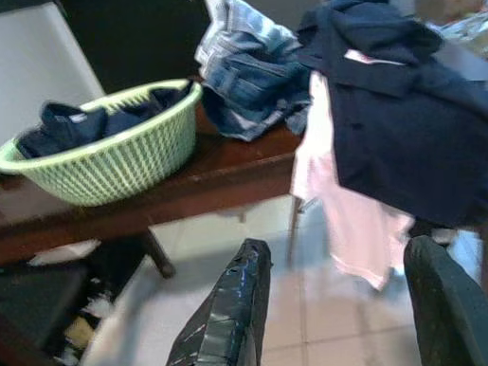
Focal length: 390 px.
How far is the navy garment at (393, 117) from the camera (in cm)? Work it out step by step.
Real span ≈ 18.7 cm
Opposite edges: (338, 173), (444, 67)
Span in pixels = sqrt((444 - 338)^2 + (173 - 67)^2) = 150 px
Depth = focal length * real span / span in pixels = 390 * 18.7 / 150 = 48.6 cm
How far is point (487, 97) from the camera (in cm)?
47.1
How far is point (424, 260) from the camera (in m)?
0.090
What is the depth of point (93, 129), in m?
0.572
